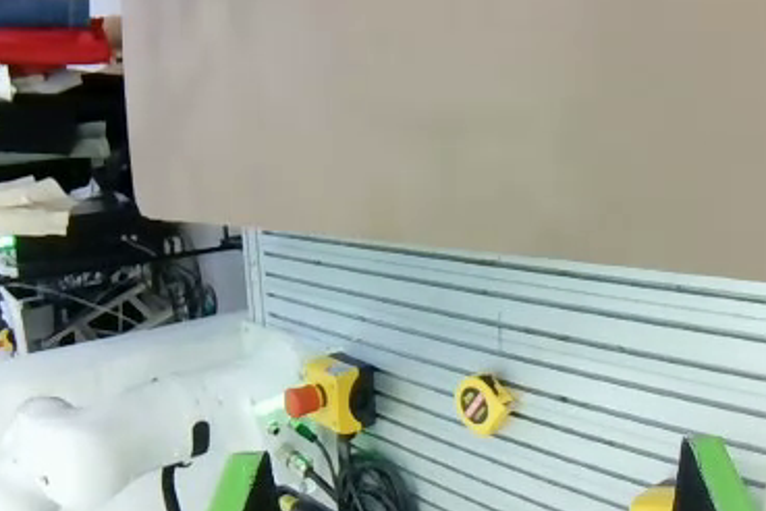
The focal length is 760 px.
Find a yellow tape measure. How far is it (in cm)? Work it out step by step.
Pixel: (486, 401)
Edge pixels: (461, 383), (501, 422)
Size in the image = √((501 − 461)² + (422 − 383)²) = 56 px
Actual size ≈ 5.8 cm
Distance from the camera = focal length × actual size ÷ size in the image = 760 × 5.8 ÷ 56 = 78.7 cm
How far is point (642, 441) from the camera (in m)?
0.638
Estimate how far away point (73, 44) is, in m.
1.659
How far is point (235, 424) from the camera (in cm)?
92.9
